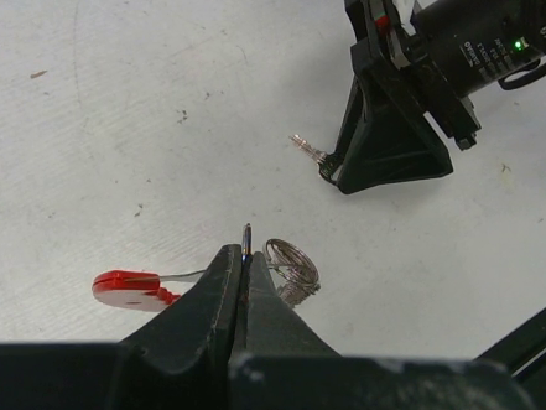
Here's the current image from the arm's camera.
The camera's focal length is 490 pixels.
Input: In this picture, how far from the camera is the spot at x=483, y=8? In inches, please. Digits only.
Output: 9.8
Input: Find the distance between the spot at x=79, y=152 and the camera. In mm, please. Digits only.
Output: 350
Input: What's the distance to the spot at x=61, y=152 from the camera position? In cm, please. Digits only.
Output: 34.8
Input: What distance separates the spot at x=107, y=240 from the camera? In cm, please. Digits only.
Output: 33.8
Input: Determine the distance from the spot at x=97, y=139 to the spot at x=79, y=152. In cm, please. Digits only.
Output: 1.6
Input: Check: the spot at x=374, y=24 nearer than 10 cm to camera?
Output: no
